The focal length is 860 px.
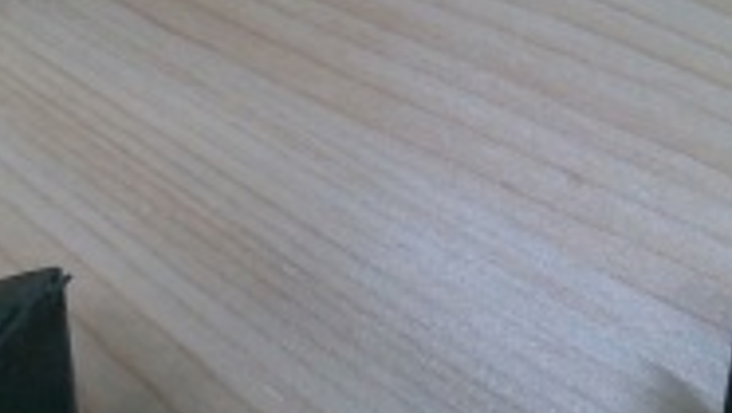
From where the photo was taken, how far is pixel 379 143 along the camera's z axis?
0.409 ft

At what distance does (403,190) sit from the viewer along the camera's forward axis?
4.75 inches

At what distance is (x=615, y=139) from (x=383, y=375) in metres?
0.050

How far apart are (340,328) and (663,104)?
2.38 inches

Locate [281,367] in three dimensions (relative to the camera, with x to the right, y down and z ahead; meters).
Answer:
(-0.011, 0.020, 0.106)

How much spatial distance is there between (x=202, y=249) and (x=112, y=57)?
3.8cm

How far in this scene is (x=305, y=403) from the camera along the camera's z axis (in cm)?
10.3

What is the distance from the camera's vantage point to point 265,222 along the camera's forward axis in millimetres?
117

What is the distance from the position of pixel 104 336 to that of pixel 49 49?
0.165ft

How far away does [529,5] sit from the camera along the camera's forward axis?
5.51 inches

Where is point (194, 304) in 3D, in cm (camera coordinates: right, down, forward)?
(-2.2, 1.3, 11.0)

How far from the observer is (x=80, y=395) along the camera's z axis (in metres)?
0.103

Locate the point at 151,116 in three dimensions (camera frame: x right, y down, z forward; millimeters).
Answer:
(-32, -13, 126)

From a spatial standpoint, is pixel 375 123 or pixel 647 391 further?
pixel 375 123

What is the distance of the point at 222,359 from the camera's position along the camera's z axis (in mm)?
106

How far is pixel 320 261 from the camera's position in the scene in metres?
0.114

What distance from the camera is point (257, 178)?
0.120 metres

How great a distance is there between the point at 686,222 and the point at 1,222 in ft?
0.308

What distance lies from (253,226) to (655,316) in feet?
0.178

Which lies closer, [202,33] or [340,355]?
[340,355]

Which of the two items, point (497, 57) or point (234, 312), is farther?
point (497, 57)
